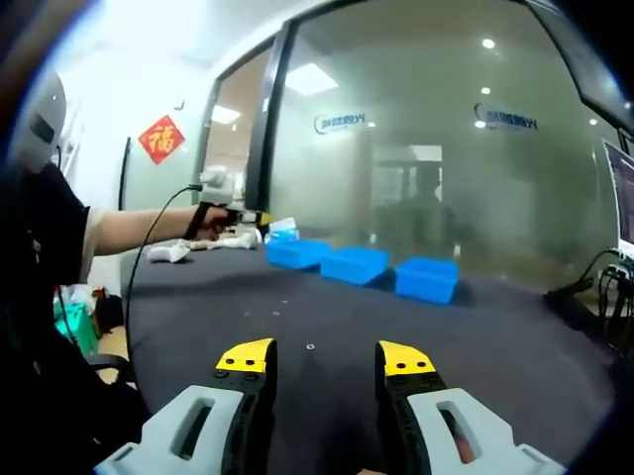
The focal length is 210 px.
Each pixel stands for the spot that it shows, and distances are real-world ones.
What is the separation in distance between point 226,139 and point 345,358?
171.8 centimetres

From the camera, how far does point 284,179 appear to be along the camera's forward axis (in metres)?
0.945

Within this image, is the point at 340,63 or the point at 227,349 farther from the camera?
the point at 340,63

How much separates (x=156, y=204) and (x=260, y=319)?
5.535 ft

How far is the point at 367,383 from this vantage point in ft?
0.513

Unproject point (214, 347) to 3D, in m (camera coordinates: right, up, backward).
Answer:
(-0.122, -0.112, -0.183)

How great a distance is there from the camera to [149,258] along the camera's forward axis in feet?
1.394

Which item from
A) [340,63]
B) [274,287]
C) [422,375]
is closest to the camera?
[422,375]

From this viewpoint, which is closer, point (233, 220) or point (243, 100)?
point (233, 220)

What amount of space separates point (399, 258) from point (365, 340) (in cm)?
49.5

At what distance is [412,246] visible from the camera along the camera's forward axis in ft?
2.125

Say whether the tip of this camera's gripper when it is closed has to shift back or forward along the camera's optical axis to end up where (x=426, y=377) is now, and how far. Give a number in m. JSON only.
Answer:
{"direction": "back", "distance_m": 0.063}

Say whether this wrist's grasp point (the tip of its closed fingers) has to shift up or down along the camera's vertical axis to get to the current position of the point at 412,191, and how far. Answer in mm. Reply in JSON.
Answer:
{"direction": "up", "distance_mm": 226}

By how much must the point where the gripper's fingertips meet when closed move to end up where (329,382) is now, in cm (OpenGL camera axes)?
(-0.9, -6.8, -3.0)

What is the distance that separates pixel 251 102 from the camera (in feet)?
3.876

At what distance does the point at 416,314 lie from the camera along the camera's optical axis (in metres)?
0.298

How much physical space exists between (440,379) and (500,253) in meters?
0.636

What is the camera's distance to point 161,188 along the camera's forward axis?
1273 mm

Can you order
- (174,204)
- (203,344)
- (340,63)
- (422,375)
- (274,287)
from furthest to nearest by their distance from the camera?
(174,204)
(340,63)
(274,287)
(203,344)
(422,375)

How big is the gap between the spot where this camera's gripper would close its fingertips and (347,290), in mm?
271

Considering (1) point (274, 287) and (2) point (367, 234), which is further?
(2) point (367, 234)

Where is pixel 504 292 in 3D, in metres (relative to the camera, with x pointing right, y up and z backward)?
(0.435, -0.119, -0.367)

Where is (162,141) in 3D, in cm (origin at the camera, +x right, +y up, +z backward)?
(-135.1, 84.9, -117.0)

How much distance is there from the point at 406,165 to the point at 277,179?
0.615 m

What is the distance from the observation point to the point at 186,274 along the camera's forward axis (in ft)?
1.279

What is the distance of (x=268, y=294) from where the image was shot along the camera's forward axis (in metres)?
0.349

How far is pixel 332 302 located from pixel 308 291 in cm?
6.0
